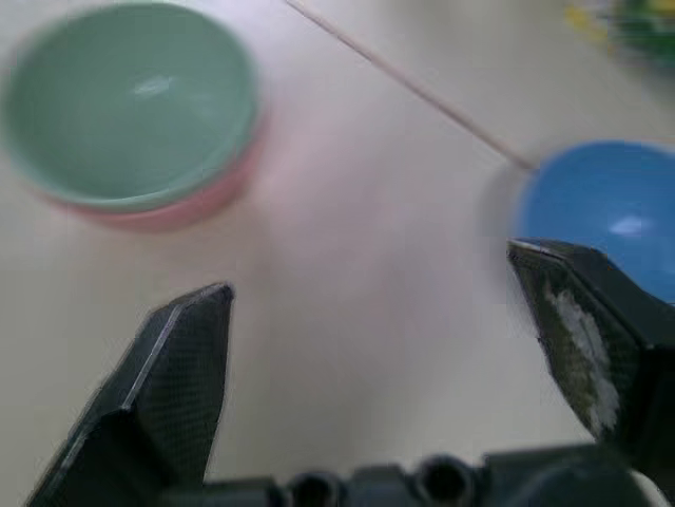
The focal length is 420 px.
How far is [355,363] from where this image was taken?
0.230 m

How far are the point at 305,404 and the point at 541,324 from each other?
0.153 m

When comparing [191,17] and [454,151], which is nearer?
[191,17]

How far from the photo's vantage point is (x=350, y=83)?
1.028 ft

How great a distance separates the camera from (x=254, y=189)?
26.4 centimetres

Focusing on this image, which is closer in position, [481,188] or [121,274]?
[121,274]

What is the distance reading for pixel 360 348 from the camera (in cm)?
23.5

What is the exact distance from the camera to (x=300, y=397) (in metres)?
0.216

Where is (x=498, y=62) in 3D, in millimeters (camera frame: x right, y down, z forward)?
(140, -160, 347)

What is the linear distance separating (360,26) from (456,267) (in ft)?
0.713

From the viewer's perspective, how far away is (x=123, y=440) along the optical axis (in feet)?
0.201

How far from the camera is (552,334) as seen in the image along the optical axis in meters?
0.083

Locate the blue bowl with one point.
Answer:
[606,217]

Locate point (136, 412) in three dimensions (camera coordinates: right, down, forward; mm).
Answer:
(-29, 23, 61)

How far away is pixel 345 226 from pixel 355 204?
0.018 m

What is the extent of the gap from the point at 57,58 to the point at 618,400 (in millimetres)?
284

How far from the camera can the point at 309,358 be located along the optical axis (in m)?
0.226

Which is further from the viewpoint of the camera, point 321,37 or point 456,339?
point 321,37
